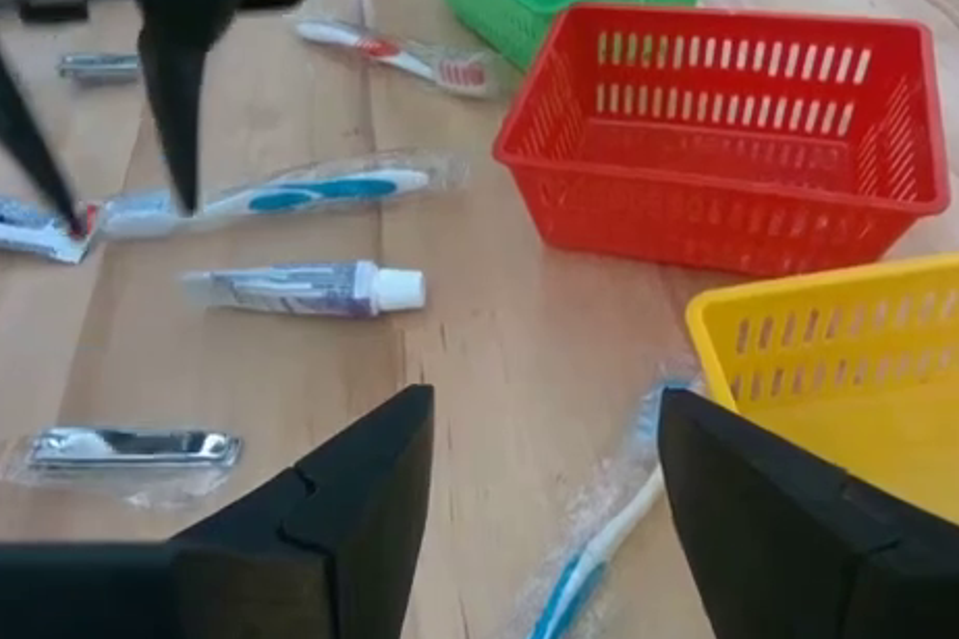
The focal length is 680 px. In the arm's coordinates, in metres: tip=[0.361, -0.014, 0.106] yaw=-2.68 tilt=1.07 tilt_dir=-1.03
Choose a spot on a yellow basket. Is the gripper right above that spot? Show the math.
Yellow basket: pixel (955, 372)
Spot straight below the gripper: (586, 618)
Gap right in the picture ≈ 0.129 m
Gap up in the picture ≈ 0.071 m
Picture right, in the arm's axes = (cos(yaw), sin(yaw)) = (cos(-2.68), sin(-2.68)) = (-0.895, -0.445)
Picture up, in the arm's axes = (-sin(yaw), cos(yaw)) = (0.445, -0.895)
Move = gap right · picture right + gap up · picture up = 0.129 · (-0.895, -0.445) + 0.071 · (0.445, -0.895) = (-0.084, -0.121) m
New position = tip + move = (0.361, -0.014) + (-0.084, -0.121) = (0.277, -0.135) m
Distance to move = √((-0.084)² + (-0.121)²) = 0.147 m
Lined up (within 0.02 m)? 0.147 ≥ 0.02, so no
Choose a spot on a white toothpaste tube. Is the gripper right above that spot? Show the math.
White toothpaste tube: pixel (329, 289)
Spot straight below the gripper: (586, 618)
Gap right in the picture ≈ -0.091 m
Gap up in the picture ≈ 0.117 m
Picture right, in the arm's axes = (cos(yaw), sin(yaw)) = (cos(-2.68), sin(-2.68)) = (-0.895, -0.445)
Picture up, in the arm's axes = (-sin(yaw), cos(yaw)) = (0.445, -0.895)
Move = gap right · picture right + gap up · picture up = -0.091 · (-0.895, -0.445) + 0.117 · (0.445, -0.895) = (0.134, -0.064) m
New position = tip + move = (0.361, -0.014) + (0.134, -0.064) = (0.495, -0.078) m
Distance to move = √(0.134² + (-0.064)²) = 0.148 m
Lined up (within 0.02 m)? 0.148 ≥ 0.02, so no
